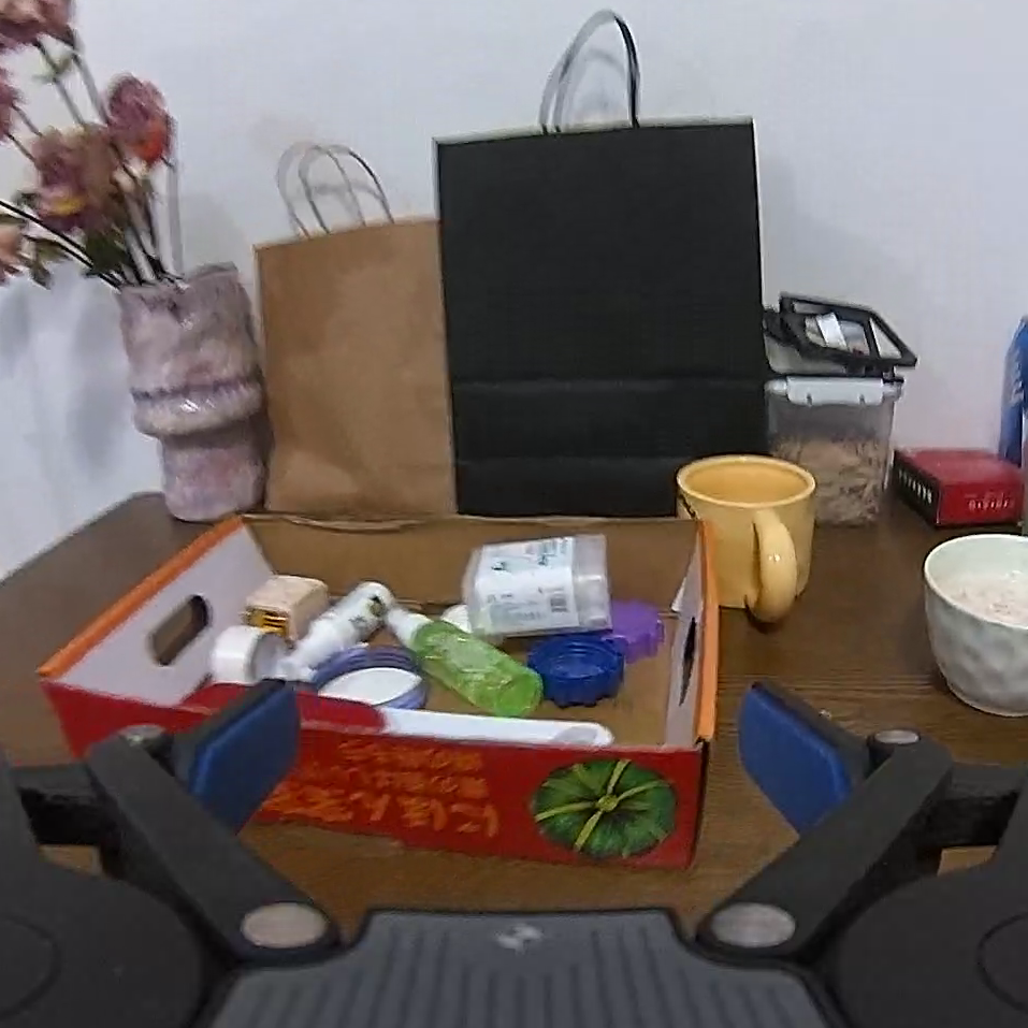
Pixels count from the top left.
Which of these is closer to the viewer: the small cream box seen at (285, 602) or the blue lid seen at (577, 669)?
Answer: The blue lid
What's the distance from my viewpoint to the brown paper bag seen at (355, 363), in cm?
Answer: 70 centimetres
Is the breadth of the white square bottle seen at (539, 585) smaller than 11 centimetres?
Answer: Yes
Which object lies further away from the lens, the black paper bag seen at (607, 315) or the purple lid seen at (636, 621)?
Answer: The black paper bag
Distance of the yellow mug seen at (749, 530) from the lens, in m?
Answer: 0.49 metres
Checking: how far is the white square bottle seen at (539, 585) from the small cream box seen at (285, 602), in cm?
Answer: 17 centimetres
